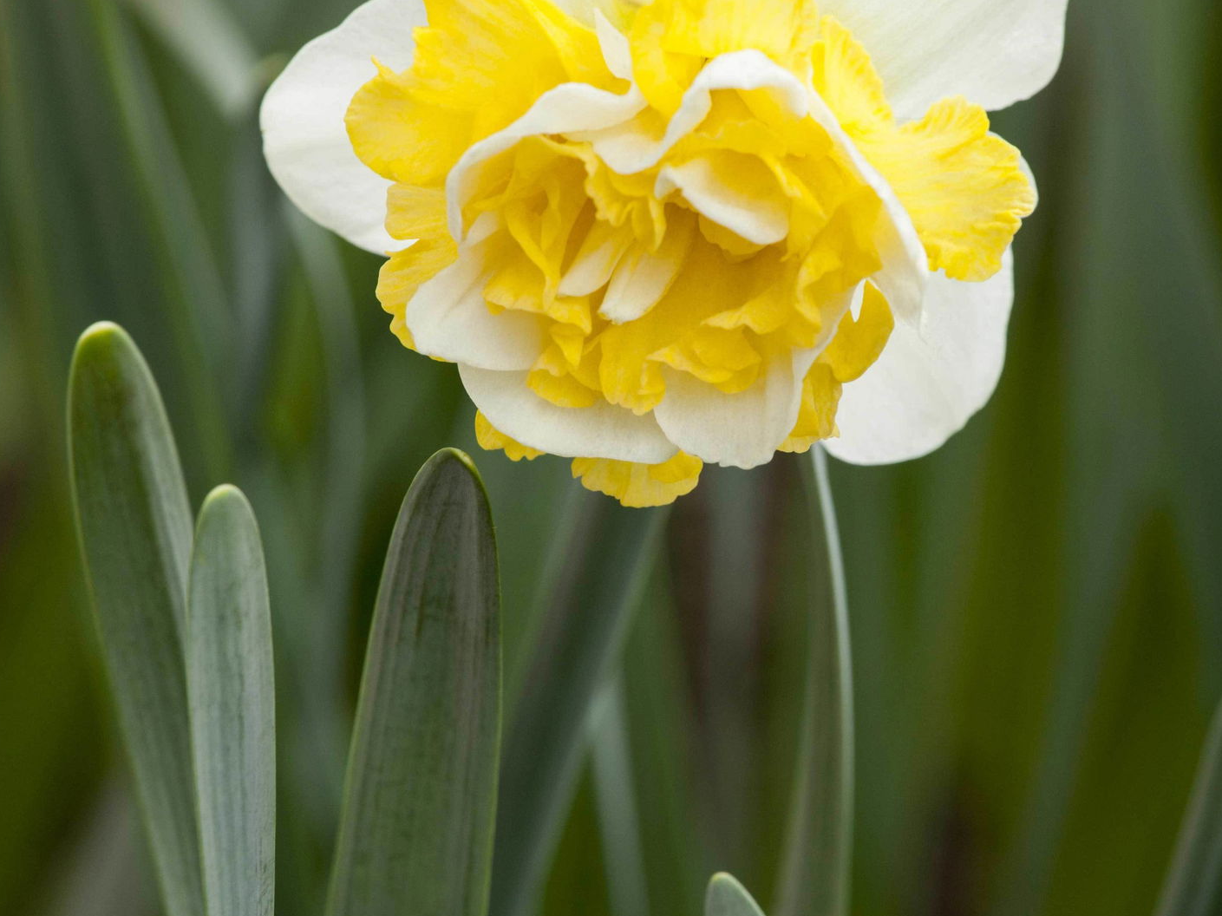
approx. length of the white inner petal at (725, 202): 0.013 m
